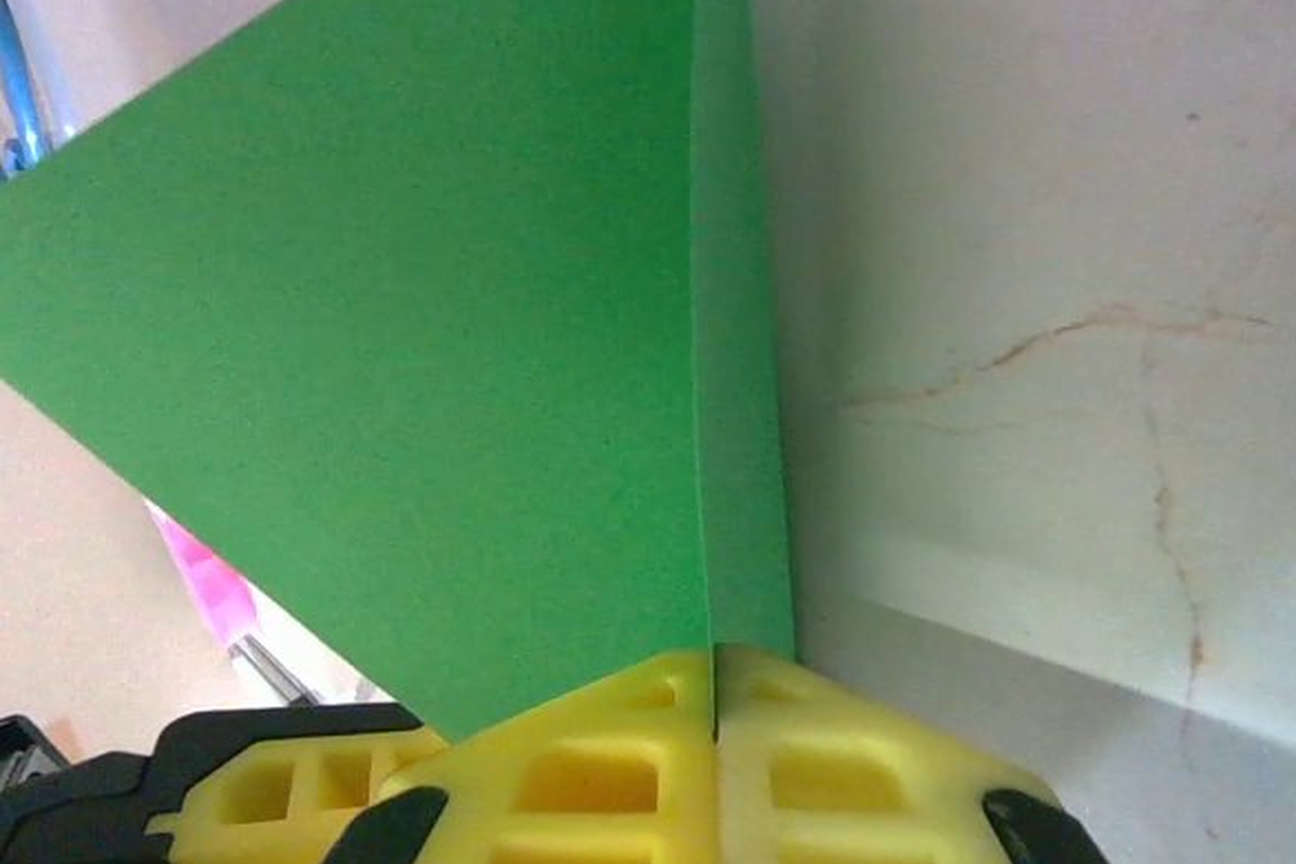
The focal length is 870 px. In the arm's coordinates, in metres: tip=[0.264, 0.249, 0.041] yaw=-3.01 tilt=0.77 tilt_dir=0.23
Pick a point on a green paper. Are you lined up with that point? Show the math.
Green paper: pixel (445, 294)
Spot straight below the gripper: (875, 558)
Gap right in the picture ≈ -0.051 m
Gap up in the picture ≈ 0.030 m
Picture right, in the arm's axes = (cos(yaw), sin(yaw)) = (cos(-3.01), sin(-3.01)) = (-0.991, -0.131)
Picture up, in the arm's axes = (-sin(yaw), cos(yaw)) = (0.131, -0.991)
Move = gap right × picture right + gap up × picture up = -0.051 × (-0.991, -0.131) + 0.030 × (0.131, -0.991) = (0.054, -0.023) m
Goal = tip + move = (0.264, 0.249) + (0.054, -0.023) = (0.318, 0.226) m
Distance to move = √(0.054² + (-0.023)²) = 0.059 m
Lined up (within 0.02 m)? 0.059 ≥ 0.02, so no
